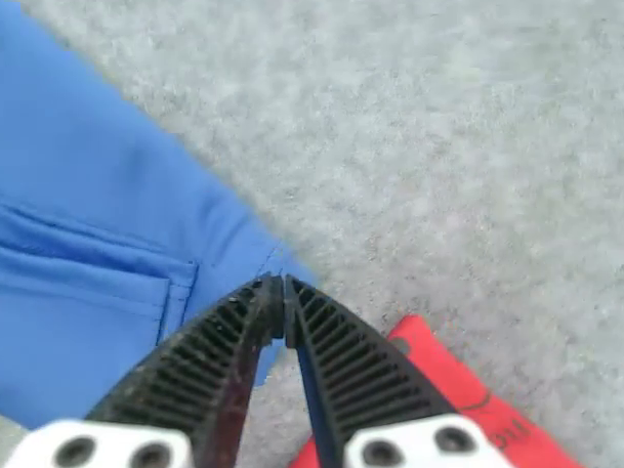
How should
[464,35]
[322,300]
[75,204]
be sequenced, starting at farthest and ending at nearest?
[464,35], [75,204], [322,300]

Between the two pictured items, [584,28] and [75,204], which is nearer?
[75,204]

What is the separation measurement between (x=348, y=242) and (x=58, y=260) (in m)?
0.126

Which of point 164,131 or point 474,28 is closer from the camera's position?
point 164,131

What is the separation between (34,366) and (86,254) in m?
0.051

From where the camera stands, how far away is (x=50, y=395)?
195mm

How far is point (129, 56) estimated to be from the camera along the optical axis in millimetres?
189

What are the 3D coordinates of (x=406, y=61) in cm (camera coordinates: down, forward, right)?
(-8.1, 21.7, 4.4)

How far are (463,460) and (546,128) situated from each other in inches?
8.40

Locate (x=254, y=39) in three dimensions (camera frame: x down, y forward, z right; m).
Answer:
(-0.084, 0.200, -0.025)

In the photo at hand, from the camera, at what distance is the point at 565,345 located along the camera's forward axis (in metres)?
0.263

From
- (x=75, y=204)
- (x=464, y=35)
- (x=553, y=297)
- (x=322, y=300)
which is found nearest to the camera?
(x=322, y=300)

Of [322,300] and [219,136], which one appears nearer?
[322,300]

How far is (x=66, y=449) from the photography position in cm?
7.3

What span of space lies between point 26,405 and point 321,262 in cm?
13.9

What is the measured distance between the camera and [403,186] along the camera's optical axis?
22.6cm

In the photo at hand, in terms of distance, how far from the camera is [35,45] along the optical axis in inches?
7.09

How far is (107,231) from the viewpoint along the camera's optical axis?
7.74 inches

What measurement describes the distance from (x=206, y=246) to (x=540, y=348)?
0.623ft

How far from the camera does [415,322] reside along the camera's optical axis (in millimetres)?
224

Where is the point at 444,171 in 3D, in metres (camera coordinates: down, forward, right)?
(-0.031, 0.230, 0.065)

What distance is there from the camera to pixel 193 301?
206 mm

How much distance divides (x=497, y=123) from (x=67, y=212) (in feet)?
0.667
